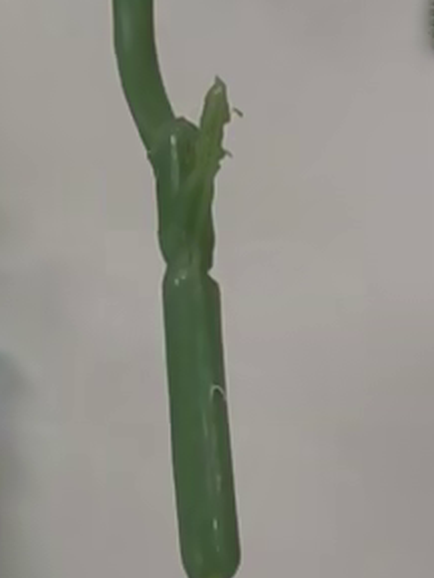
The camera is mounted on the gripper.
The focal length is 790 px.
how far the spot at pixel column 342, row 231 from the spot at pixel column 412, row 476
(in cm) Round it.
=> The distance is about 9 centimetres.
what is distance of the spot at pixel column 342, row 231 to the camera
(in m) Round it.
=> Roughly 0.29 metres from the viewpoint.
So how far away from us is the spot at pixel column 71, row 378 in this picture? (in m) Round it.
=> Its depth is about 0.31 metres.
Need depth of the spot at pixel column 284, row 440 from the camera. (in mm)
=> 277 millimetres.
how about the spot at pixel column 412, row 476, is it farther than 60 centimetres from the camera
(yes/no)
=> no
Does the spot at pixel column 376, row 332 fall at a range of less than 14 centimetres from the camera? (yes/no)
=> no
